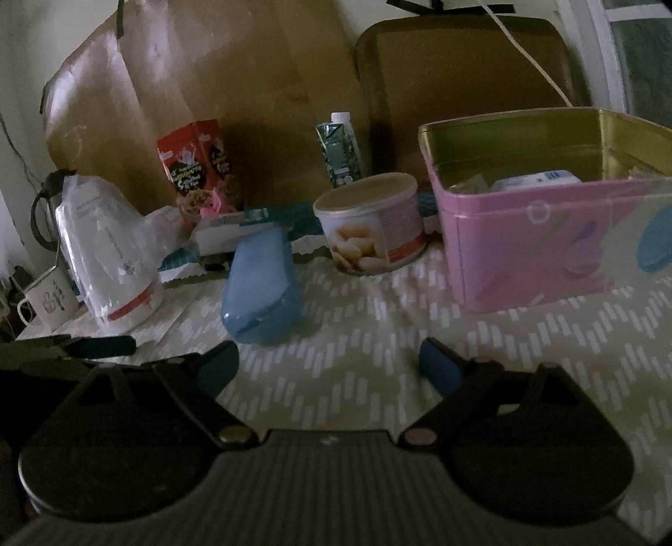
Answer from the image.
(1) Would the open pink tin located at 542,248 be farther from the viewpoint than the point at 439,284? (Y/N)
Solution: N
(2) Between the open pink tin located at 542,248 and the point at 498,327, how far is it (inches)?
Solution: approx. 1.9 in
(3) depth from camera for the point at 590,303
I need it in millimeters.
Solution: approx. 134 mm
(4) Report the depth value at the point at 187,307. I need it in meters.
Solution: approx. 0.283 m
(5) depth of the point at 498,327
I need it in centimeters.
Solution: approx. 14.9 cm
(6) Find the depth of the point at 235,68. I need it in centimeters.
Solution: approx. 39.4 cm
